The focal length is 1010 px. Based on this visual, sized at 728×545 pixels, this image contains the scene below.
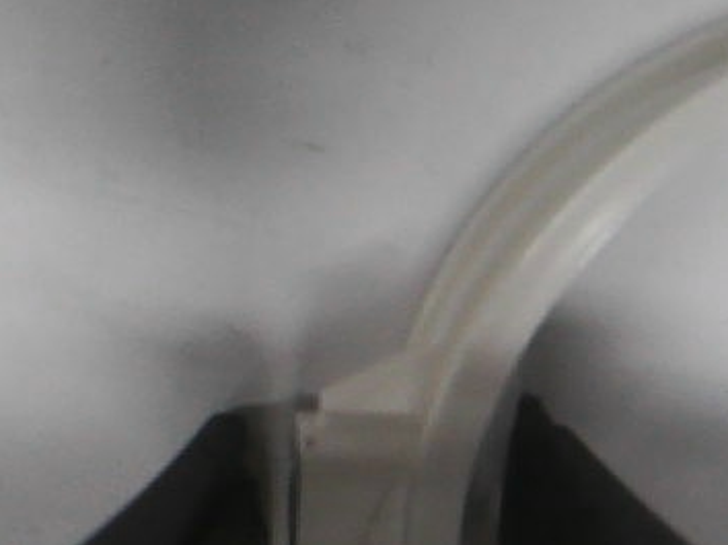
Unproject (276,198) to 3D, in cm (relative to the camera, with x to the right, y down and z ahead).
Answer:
(-1.0, -0.8, 11.4)

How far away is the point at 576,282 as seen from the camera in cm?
12.0

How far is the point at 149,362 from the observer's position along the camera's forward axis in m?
0.117

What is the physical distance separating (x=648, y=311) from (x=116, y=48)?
6.9 cm

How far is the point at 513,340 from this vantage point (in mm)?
108

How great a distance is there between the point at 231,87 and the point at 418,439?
44 mm

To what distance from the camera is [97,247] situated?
11.3 centimetres

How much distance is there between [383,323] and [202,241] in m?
0.023

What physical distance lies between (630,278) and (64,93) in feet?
0.223

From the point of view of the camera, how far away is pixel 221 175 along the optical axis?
4.43 inches

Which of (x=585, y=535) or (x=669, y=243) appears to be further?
(x=669, y=243)

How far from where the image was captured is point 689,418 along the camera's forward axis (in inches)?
5.01

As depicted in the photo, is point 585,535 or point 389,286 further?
point 389,286

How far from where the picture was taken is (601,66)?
0.114 meters

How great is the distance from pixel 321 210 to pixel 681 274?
0.146 ft

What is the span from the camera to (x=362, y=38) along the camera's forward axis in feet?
0.362

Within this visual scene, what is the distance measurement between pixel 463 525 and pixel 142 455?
0.129ft

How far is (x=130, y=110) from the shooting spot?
0.359 ft

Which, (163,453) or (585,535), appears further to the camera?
(163,453)

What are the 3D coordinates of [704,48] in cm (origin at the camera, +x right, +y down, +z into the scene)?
(3.8, -2.5, 11.2)

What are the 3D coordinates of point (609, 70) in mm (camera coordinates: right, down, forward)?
(28, -23, 114)
